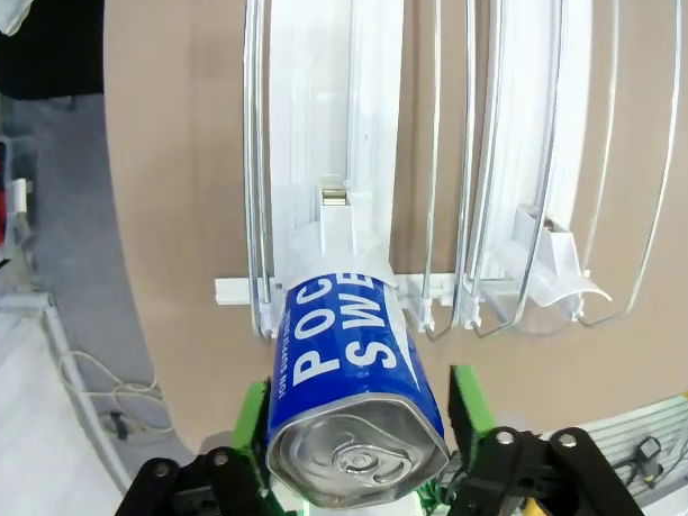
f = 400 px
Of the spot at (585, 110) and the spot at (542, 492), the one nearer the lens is the spot at (542, 492).
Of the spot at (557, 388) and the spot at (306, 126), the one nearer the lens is the spot at (306, 126).
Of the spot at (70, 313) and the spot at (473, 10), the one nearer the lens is the spot at (473, 10).
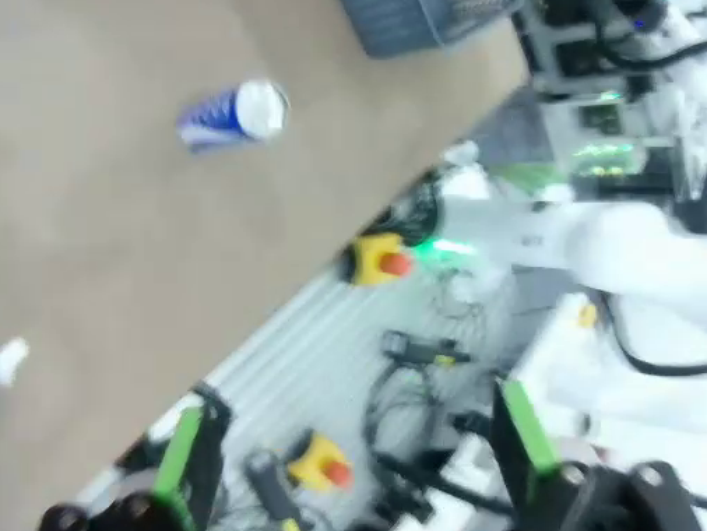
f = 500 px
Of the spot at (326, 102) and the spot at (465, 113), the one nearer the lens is the spot at (326, 102).
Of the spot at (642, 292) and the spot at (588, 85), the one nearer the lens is the spot at (642, 292).
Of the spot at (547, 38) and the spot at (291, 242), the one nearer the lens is the spot at (291, 242).
